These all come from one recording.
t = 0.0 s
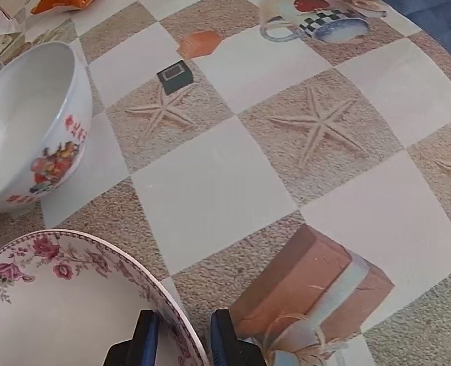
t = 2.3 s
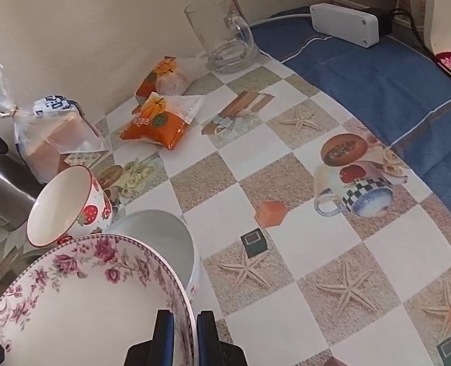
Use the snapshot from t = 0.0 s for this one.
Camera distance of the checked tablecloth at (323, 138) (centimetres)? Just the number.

14.2

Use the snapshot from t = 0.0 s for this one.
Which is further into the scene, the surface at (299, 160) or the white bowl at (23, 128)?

white bowl at (23, 128)

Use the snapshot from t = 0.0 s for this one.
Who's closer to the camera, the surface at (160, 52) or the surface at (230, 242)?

surface at (230, 242)

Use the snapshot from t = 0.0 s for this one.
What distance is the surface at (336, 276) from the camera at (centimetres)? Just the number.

11.8

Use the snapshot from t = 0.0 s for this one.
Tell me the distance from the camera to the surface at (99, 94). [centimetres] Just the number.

19.5

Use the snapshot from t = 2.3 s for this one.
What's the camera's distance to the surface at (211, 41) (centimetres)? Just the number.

43.7

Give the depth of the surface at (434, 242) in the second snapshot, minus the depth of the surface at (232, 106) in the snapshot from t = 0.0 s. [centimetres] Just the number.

4.0

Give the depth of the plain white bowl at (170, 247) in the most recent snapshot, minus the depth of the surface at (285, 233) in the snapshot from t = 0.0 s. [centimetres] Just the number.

12.5

